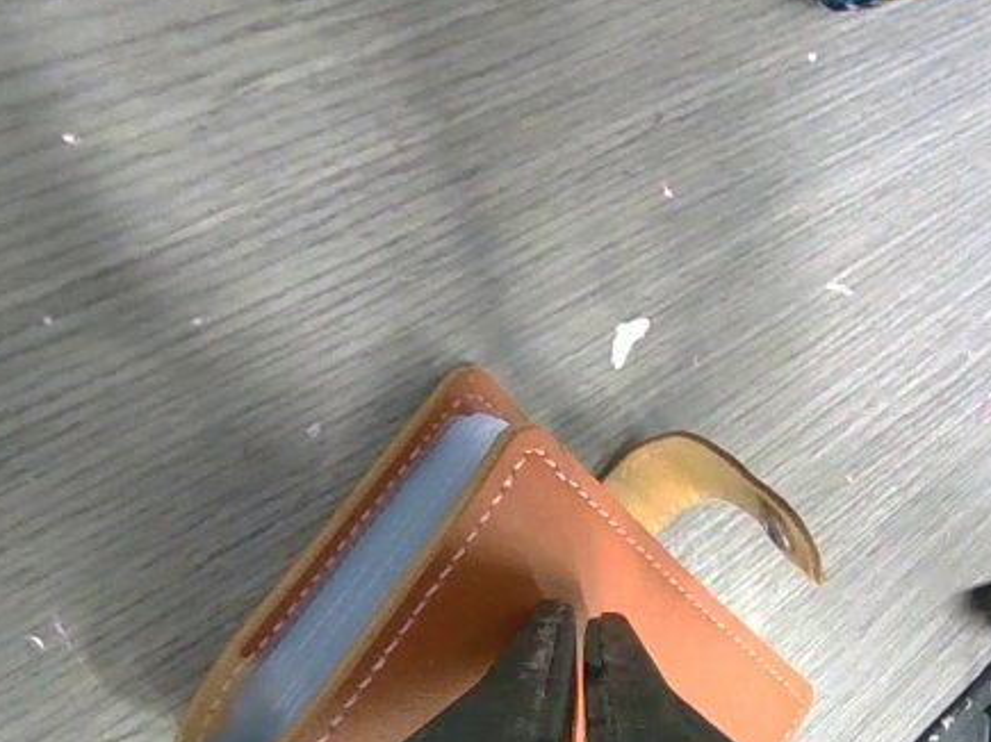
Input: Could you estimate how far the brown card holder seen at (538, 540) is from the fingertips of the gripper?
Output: Something like 1.6 centimetres.
